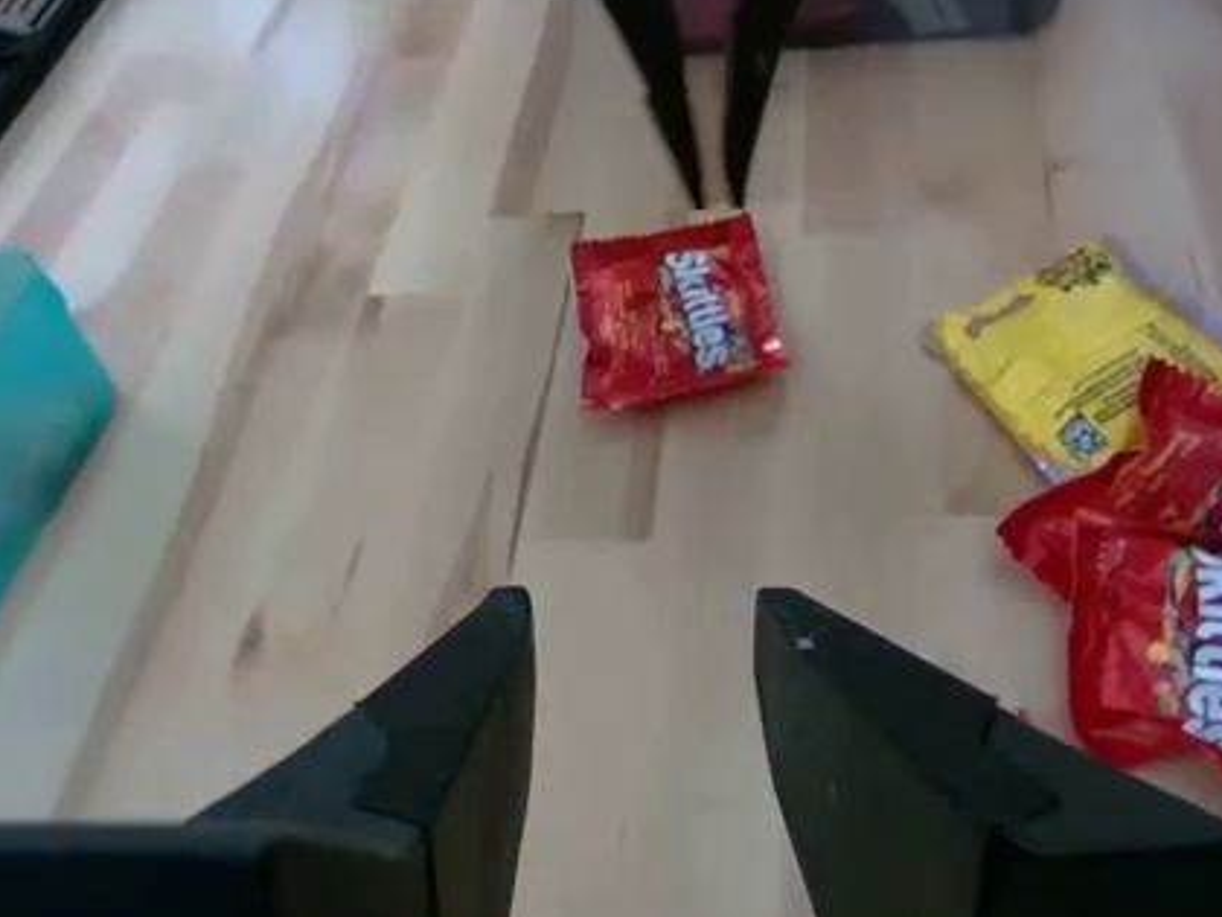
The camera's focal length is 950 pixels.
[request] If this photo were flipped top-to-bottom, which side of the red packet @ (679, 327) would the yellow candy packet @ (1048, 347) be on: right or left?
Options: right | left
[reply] right
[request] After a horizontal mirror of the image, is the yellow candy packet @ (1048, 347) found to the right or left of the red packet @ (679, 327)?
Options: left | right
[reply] left
